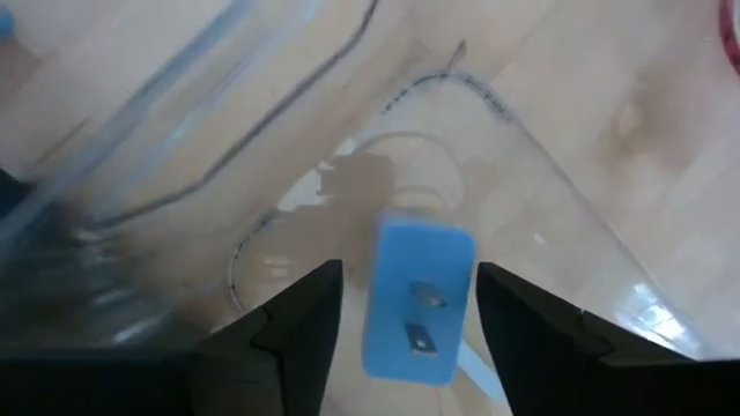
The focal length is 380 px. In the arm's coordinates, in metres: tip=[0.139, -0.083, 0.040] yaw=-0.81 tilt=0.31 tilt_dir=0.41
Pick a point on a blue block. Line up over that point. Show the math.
Blue block: pixel (419, 297)
Going straight down, the gripper lands at: (406, 275)
Offset right in the picture ~ 0.004 m
Offset up in the picture ~ -0.007 m
Picture right, in the arm's axes = (cos(yaw), sin(yaw)) = (cos(-0.81), sin(-0.81)) = (0.689, -0.724)
Picture up, in the arm's axes = (-sin(yaw), cos(yaw)) = (0.724, 0.689)
Move = offset right * picture right + offset up * picture up = 0.004 * (0.689, -0.724) + (-0.007) * (0.724, 0.689) = (-0.002, -0.008) m
New position = tip + move = (0.139, -0.083) + (-0.002, -0.008) = (0.137, -0.091) m
Length of the move = sqrt((-0.002)**2 + (-0.008)**2) = 0.008 m
Lined up already (within 0.02 m)? 0.008 < 0.02, so yes
